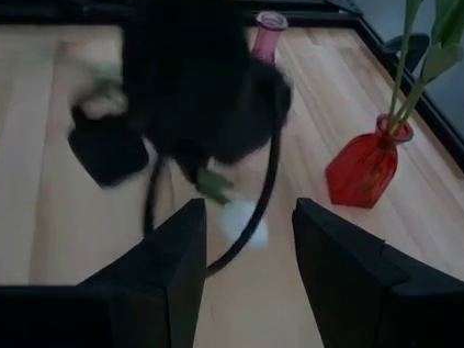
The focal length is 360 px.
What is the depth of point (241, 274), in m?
0.33
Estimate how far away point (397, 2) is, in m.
2.69
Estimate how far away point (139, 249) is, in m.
0.07
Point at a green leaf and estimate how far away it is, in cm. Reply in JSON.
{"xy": [446, 56], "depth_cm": 21.4}
